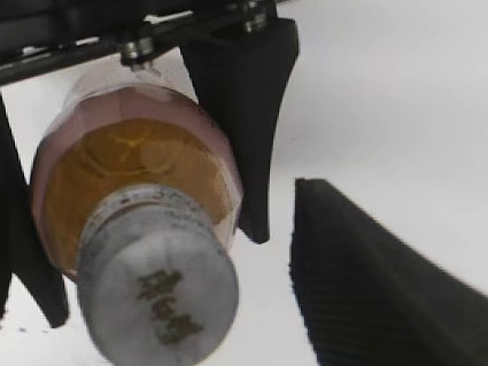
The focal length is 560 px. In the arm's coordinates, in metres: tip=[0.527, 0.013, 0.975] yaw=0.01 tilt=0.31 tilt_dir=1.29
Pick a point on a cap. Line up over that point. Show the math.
Cap: pixel (155, 296)
Spot straight below the gripper: (155, 225)
Error right in the picture ≈ -0.003 m
Error up in the picture ≈ -0.006 m
Picture right, in the arm's axes = (cos(yaw), sin(yaw)) = (cos(0.01), sin(0.01)) = (1.000, 0.010)
Picture up, in the arm's axes = (-sin(yaw), cos(yaw)) = (-0.010, 1.000)
Move = error right × picture right + error up × picture up = -0.003 × (1.000, 0.010) + (-0.006) × (-0.010, 1.000) = (-0.003, -0.006) m
Target = tip + move = (0.527, 0.013) + (-0.003, -0.006) = (0.524, 0.007) m
Length of the move = √((-0.003)² + (-0.006)²) = 0.007 m
Already lined up (within 0.02 m)? 0.007 < 0.02, so yes
